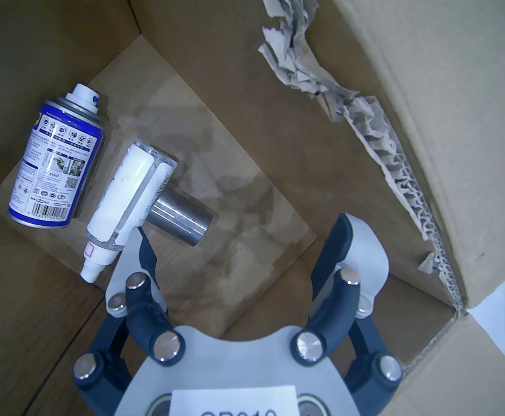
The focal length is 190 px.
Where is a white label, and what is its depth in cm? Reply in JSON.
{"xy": [260, 400], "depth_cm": 4.9}
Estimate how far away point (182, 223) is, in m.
0.175
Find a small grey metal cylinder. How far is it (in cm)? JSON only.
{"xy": [174, 214], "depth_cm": 17.2}
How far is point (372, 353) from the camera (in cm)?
6.5
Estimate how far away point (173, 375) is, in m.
0.054
